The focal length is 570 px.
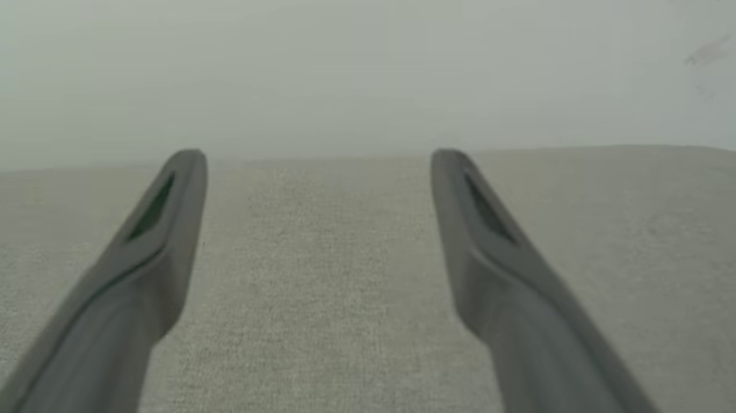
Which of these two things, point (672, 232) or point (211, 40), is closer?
point (672, 232)

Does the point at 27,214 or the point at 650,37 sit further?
the point at 650,37

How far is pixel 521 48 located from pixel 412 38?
0.118m

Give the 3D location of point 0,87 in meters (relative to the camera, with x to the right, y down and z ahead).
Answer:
(-0.449, -0.143, 0.641)

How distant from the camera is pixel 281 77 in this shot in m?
0.634

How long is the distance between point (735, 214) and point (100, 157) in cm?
65.1

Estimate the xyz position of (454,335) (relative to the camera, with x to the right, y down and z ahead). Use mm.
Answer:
(43, 64, 302)

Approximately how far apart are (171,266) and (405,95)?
1.923 ft

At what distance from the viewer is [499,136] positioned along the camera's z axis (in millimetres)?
676

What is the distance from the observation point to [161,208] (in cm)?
8.9

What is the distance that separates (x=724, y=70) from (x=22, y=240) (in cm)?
69.6

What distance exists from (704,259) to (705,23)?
1.207ft

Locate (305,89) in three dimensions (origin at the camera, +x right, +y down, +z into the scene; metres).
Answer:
(-0.072, -0.135, 0.643)

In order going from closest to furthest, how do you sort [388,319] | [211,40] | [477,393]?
[477,393], [388,319], [211,40]

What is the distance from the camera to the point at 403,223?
0.392 meters

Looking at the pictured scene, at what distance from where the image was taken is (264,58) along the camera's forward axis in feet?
2.044

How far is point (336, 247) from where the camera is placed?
368 millimetres

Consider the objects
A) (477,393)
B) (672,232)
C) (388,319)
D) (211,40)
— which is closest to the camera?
(477,393)

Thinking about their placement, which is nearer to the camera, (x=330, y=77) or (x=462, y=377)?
(x=462, y=377)

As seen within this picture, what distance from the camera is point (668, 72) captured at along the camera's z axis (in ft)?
2.080

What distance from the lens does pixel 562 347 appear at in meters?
0.075

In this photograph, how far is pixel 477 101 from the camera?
25.68 inches

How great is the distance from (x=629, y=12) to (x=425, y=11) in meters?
0.212
